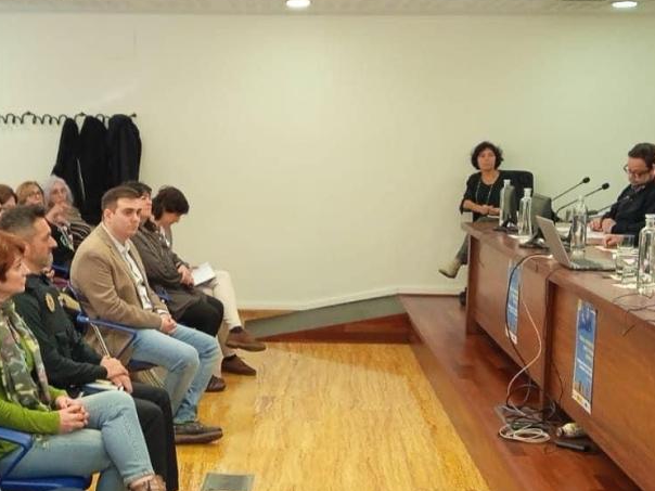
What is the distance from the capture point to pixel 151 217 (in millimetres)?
6635

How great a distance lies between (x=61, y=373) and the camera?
3.93 m

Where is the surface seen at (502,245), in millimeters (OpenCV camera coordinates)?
(954, 4, 6244)

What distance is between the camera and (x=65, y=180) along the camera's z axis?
28.6ft

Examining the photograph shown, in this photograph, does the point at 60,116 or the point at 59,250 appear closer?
the point at 59,250

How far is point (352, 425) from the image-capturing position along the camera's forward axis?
5954mm

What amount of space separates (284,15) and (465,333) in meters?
3.08

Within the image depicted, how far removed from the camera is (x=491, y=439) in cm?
488

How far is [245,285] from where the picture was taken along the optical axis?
927cm

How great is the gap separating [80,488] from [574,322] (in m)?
2.29

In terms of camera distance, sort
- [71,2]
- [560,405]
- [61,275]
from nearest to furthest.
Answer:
[560,405], [61,275], [71,2]

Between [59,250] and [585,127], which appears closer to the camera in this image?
[59,250]

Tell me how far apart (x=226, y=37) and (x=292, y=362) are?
284 cm

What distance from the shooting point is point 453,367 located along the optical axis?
6.39 meters

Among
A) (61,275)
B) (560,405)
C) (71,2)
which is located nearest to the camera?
(560,405)

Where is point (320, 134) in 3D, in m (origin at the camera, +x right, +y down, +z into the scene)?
(-0.07, -0.89, 9.09)

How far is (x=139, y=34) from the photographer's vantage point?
8.94m

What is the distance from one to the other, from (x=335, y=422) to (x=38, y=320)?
7.82ft

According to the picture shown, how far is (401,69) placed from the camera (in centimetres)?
906

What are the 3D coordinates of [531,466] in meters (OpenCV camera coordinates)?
(0.80, 0.88, 4.45)

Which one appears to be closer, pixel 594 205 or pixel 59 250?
pixel 59 250

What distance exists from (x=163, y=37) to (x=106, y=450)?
19.5 ft

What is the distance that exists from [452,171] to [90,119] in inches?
116
